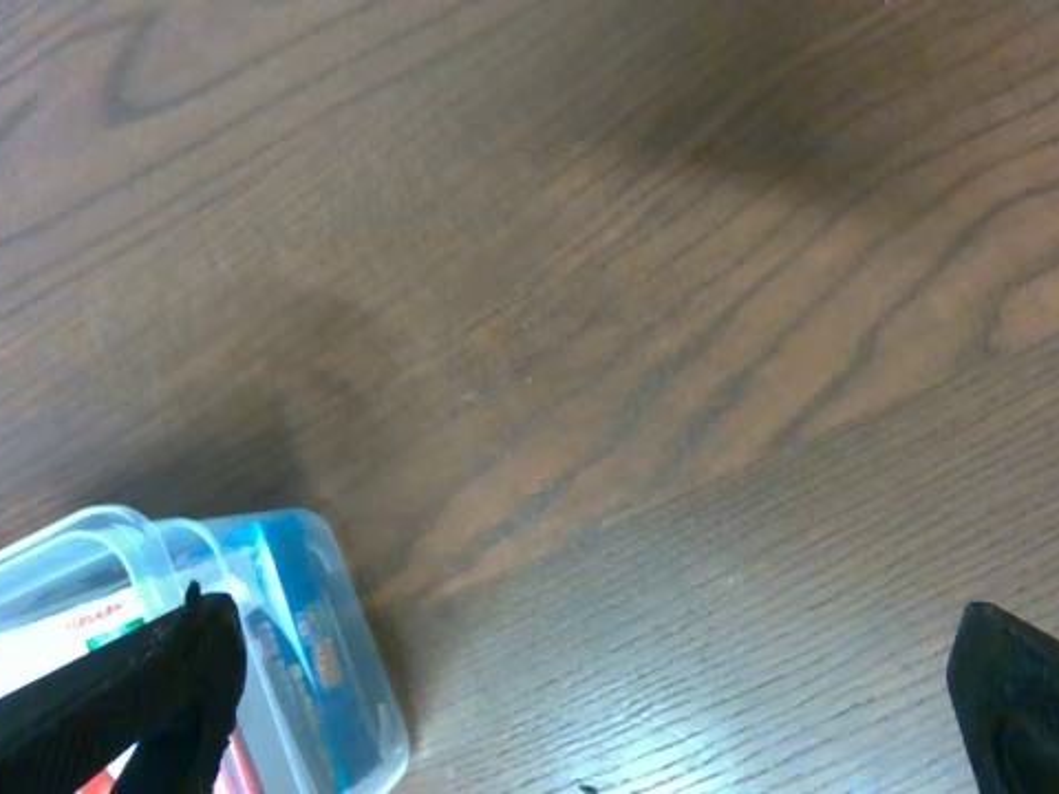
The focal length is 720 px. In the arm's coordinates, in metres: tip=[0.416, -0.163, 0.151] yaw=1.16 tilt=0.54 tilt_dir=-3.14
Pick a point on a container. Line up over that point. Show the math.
Container: pixel (95, 574)
Going straight down, the gripper lands at: (705, 521)
Offset right in the picture ≈ -0.181 m
Offset up in the picture ≈ -0.015 m
Picture right, in the arm's axes = (cos(yaw), sin(yaw)) = (cos(1.16), sin(1.16)) = (0.399, 0.917)
Picture up, in the arm's axes = (-sin(yaw), cos(yaw)) = (-0.917, 0.399)
Move = offset right * picture right + offset up * picture up = -0.181 * (0.399, 0.917) + (-0.015) * (-0.917, 0.399) = (-0.058, -0.172) m
New position = tip + move = (0.416, -0.163) + (-0.058, -0.172) = (0.358, -0.335) m
Distance to move = sqrt((-0.058)^2 + (-0.172)^2) = 0.182 m
Lined up to begin with (within 0.02 m)? 0.182 >= 0.02, so no
